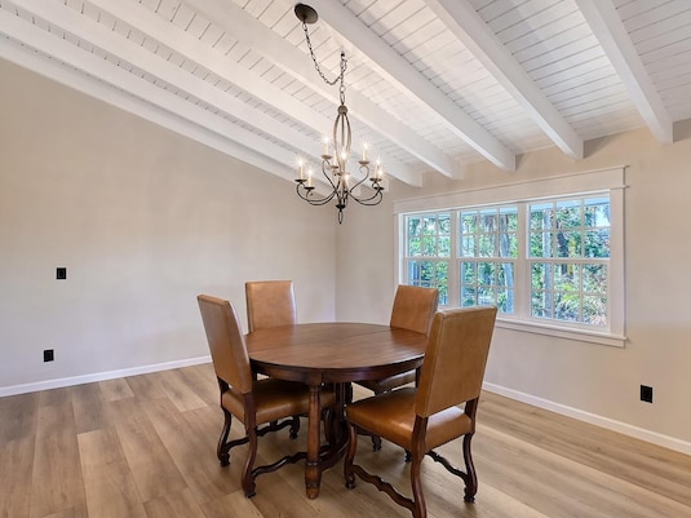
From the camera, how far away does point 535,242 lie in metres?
3.26

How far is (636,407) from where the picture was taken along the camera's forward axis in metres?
2.57

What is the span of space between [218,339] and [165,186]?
2.80m

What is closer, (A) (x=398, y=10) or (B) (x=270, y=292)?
(A) (x=398, y=10)

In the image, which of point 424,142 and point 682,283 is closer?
point 682,283

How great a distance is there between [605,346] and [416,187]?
2.37 m

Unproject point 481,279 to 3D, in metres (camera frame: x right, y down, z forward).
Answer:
(1.32, 0.20, 3.68)

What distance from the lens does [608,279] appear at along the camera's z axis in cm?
272

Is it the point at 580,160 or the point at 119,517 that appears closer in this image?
the point at 119,517

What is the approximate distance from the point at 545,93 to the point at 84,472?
3.64 metres

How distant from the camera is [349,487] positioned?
6.95ft

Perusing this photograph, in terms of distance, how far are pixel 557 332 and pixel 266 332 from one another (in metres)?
2.27

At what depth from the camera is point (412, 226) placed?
4.46m

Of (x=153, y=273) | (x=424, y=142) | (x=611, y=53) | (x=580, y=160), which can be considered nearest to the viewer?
(x=611, y=53)

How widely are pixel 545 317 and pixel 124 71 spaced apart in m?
4.23

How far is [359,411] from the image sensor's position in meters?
2.00

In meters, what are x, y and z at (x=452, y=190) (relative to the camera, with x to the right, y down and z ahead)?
(1.09, -0.69, 3.84)

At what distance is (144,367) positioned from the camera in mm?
4246

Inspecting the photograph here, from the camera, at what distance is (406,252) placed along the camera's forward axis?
4480 millimetres

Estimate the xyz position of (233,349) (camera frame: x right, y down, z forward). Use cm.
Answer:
(-56, 46, 201)

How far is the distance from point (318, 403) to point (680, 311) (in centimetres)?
237

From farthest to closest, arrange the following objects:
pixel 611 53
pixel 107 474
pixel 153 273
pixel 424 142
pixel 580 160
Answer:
pixel 153 273 > pixel 424 142 > pixel 580 160 > pixel 107 474 > pixel 611 53

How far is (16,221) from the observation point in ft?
12.1
